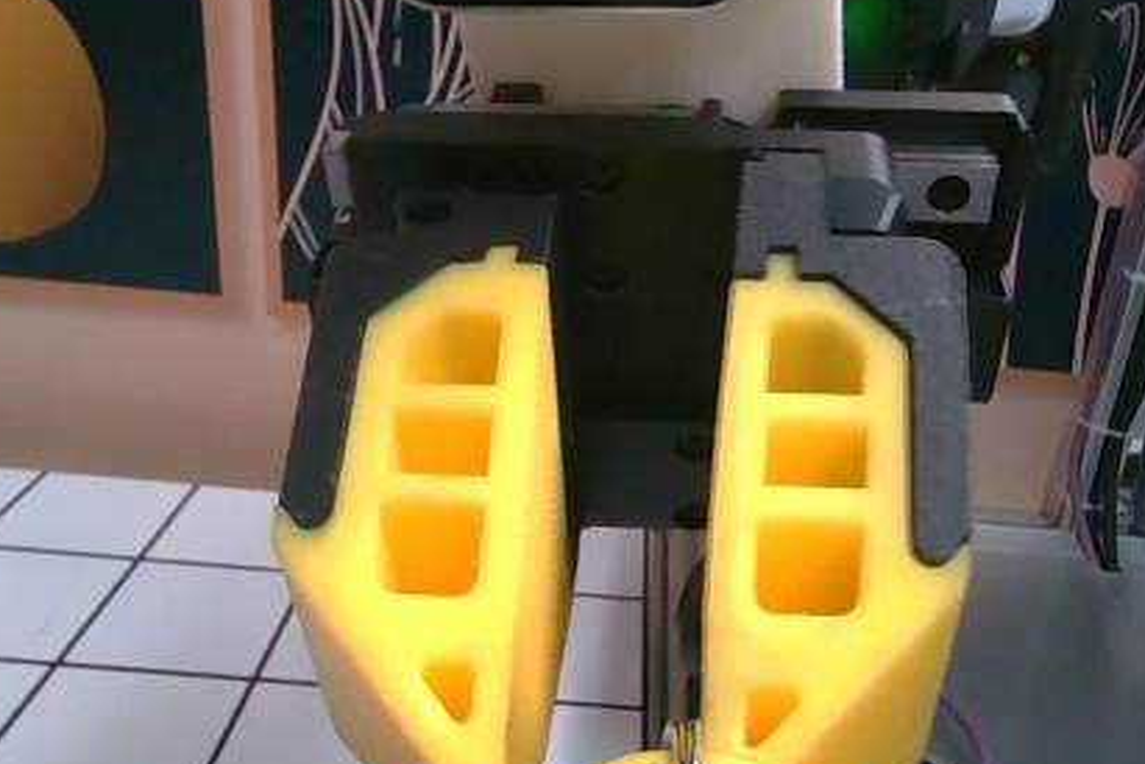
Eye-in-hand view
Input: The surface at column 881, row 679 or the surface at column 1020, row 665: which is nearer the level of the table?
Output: surface at column 1020, row 665
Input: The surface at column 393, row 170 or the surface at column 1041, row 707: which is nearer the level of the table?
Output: surface at column 1041, row 707
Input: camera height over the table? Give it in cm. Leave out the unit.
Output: 37.6
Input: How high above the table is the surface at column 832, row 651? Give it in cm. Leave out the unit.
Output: 31.4
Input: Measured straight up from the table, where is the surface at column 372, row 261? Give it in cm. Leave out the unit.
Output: 33.5
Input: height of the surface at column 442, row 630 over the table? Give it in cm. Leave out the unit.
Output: 31.2
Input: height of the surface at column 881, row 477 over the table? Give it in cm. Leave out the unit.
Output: 32.5
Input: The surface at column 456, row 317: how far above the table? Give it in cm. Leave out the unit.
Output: 33.1
